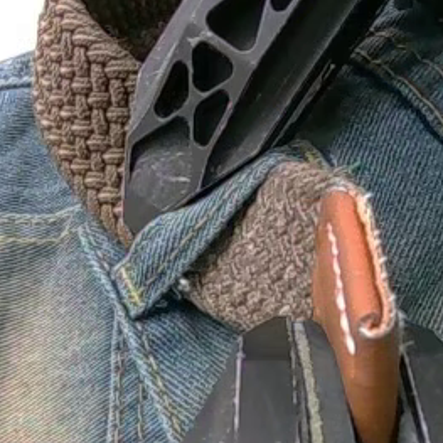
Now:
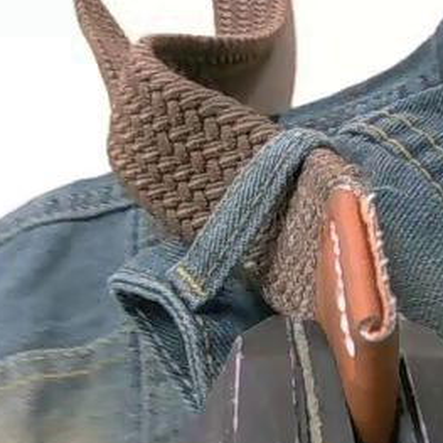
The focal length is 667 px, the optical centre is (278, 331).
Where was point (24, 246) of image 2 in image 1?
out of view
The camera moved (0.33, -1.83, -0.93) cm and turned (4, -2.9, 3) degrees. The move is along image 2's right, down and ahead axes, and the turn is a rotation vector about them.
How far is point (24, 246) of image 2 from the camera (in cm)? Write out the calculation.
Match in image 1: out of view, so can't triangulate
Depth ≈ 19.7 cm
